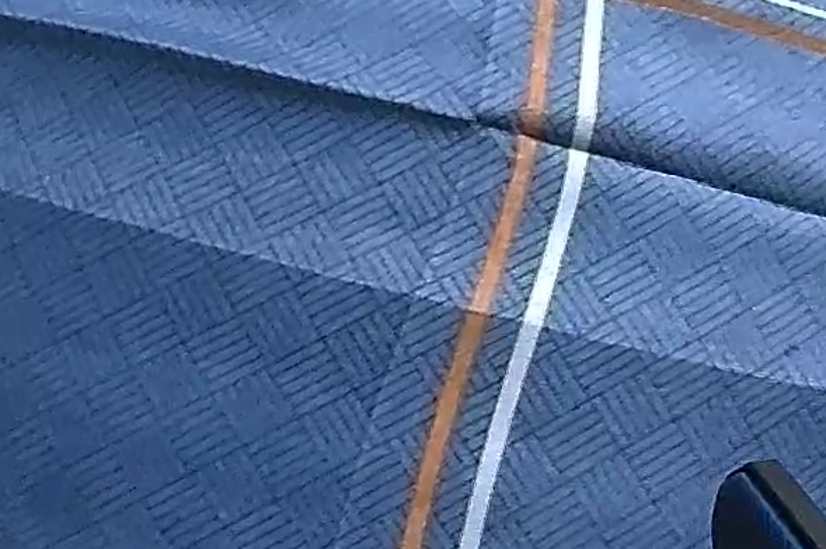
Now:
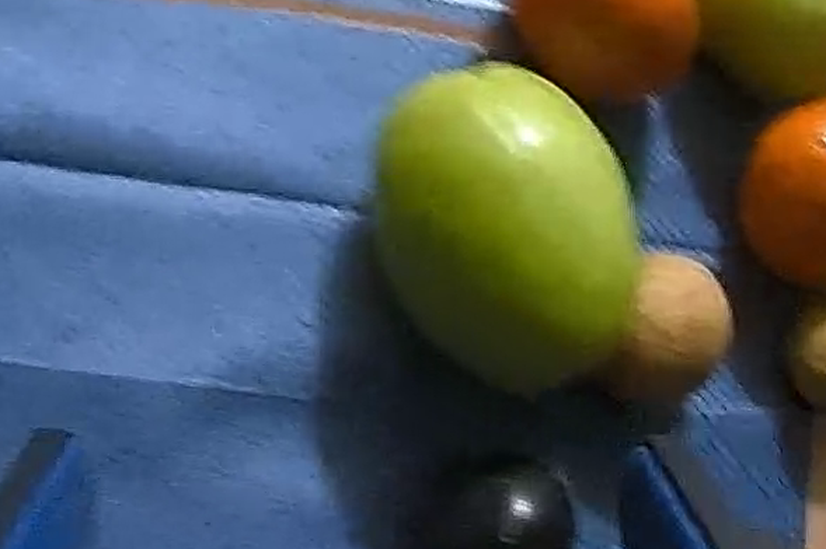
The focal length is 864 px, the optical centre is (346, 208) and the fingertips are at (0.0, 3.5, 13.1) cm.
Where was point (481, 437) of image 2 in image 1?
out of view
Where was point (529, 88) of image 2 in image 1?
out of view
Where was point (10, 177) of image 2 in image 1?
[731, 205]
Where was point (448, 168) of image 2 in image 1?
out of view
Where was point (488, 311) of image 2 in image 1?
out of view
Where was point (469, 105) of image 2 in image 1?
out of view
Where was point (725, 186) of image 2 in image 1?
out of view
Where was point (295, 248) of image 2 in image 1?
out of view
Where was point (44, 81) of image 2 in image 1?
[761, 122]
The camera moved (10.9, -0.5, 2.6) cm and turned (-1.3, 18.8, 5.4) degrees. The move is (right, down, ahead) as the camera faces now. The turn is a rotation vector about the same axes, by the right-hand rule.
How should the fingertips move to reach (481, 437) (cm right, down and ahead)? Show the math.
In image 1: out of view, so can't triangulate
Depth ≈ 14.0 cm
Right of the camera = (x − centre x) × depth ÷ focal length = (481 − 346) × 14.0 ÷ 864 = 2.2 cm
Down from the camera = (y − centre y) × depth ÷ focal length = (437 − 208) × 14.0 ÷ 864 = 3.7 cm
Offset = (right, down, depth) − fingertips = (2.2, 3.7, 14.0) − (0.0, 3.5, 13.1) = (2.2, 0.2, 0.9) cm
If I closed now, would that point be between the fingertips? maybe
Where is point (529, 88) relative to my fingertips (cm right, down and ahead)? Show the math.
In image 1: out of view, so can't triangulate
Depth ≈ 12.6 cm
Right of the camera = (x − centre x) × depth ÷ focal length = (529 − 346) × 12.6 ÷ 864 = 2.7 cm
Down from the camera = (y − centre y) × depth ÷ focal length = (88 − 208) × 12.6 ÷ 864 = -1.8 cm
Offset = (right, down, depth) − fingertips = (2.7, -1.8, 12.6) − (0.0, 3.5, 13.1) = (2.7, -5.3, -0.5) cm
If I closed now, would that point be between the fingertips? no
